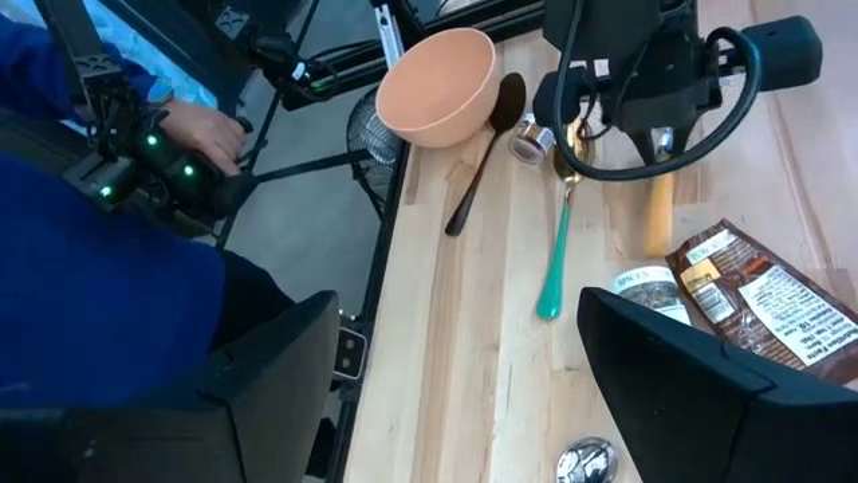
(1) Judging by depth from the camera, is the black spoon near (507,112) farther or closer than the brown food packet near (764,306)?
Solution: farther
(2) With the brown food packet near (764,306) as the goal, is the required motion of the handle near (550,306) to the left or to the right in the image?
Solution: right
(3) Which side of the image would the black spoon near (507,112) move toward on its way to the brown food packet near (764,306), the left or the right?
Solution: right
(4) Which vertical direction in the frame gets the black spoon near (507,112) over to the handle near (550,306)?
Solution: down
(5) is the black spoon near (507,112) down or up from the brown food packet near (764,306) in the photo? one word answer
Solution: up
